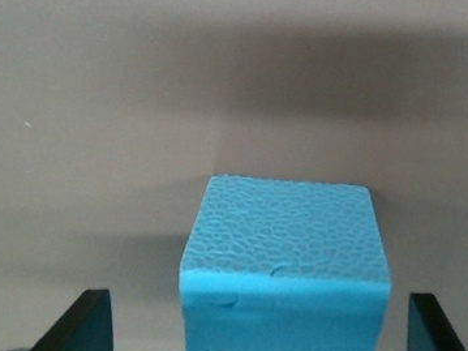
Operator: How much must you move, and which ways, to put your fingers on the block? Use cm.
Robot: Right 0.7 centimeters / up 2.0 centimeters / back 2.3 centimeters
